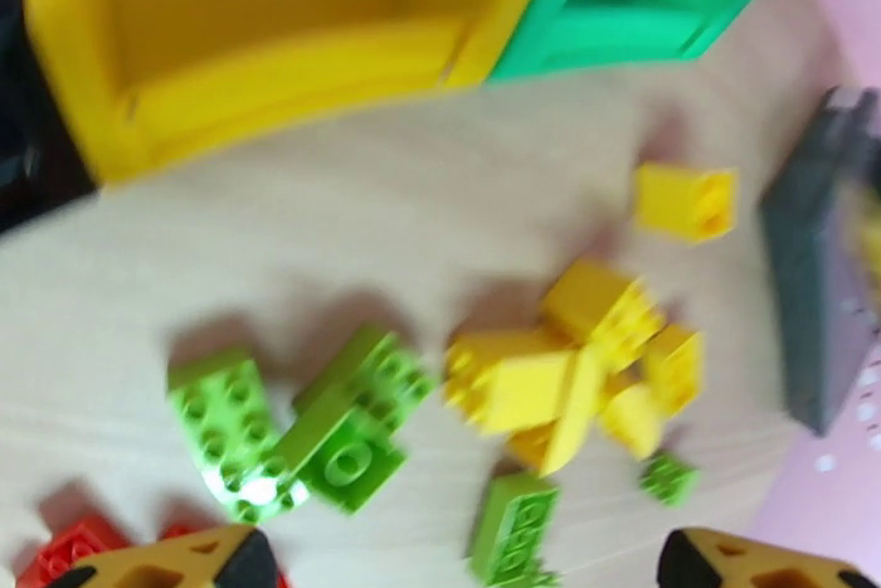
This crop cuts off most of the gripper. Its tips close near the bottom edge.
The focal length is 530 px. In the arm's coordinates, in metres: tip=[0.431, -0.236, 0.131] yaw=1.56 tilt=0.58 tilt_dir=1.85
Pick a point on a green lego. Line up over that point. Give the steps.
Green lego: at (218, 394)
Where the gripper would land: (291, 343)
Gap right in the picture ~ -0.031 m
Gap up in the picture ~ -0.004 m
Picture right, in the arm's axes = (cos(yaw), sin(yaw)) = (cos(1.56), sin(1.56)) = (0.011, 1.000)
Picture up, in the arm's axes = (-sin(yaw), cos(yaw)) = (-1.000, 0.011)
Move = gap right * picture right + gap up * picture up = -0.031 * (0.011, 1.000) + (-0.004) * (-1.000, 0.011) = (0.004, -0.031) m
Goal = tip + move = (0.431, -0.236) + (0.004, -0.031) = (0.435, -0.267) m
Length of the move = sqrt(0.004**2 + (-0.031)**2) = 0.031 m
Already lined up (within 0.02 m)? 0.031 >= 0.02, so no
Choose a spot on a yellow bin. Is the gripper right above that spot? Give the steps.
Yellow bin: at (190, 30)
Where the gripper would land: (291, 343)
Gap right in the picture ~ -0.030 m
Gap up in the picture ~ 0.112 m
Picture right, in the arm's axes = (cos(yaw), sin(yaw)) = (cos(1.56), sin(1.56)) = (0.011, 1.000)
Picture up, in the arm's axes = (-sin(yaw), cos(yaw)) = (-1.000, 0.011)
Move = gap right * picture right + gap up * picture up = -0.030 * (0.011, 1.000) + 0.112 * (-1.000, 0.011) = (-0.112, -0.029) m
Goal = tip + move = (0.431, -0.236) + (-0.112, -0.029) = (0.319, -0.265) m
Length of the move = sqrt((-0.112)**2 + (-0.029)**2) = 0.116 m
Lined up (within 0.02 m)? 0.116 >= 0.02, so no
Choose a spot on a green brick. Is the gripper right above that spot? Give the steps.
Green brick: at (519, 500)
Where the gripper would land: (291, 343)
Gap right in the picture ~ 0.096 m
Gap up in the picture ~ -0.099 m
Picture right, in the arm's axes = (cos(yaw), sin(yaw)) = (cos(1.56), sin(1.56)) = (0.011, 1.000)
Picture up, in the arm's axes = (-sin(yaw), cos(yaw)) = (-1.000, 0.011)
Move = gap right * picture right + gap up * picture up = 0.096 * (0.011, 1.000) + (-0.099) * (-1.000, 0.011) = (0.100, 0.095) m
Goal = tip + move = (0.431, -0.236) + (0.100, 0.095) = (0.531, -0.141) m
Length of the move = sqrt(0.100**2 + 0.095**2) = 0.138 m
Lined up (within 0.02 m)? 0.138 >= 0.02, so no
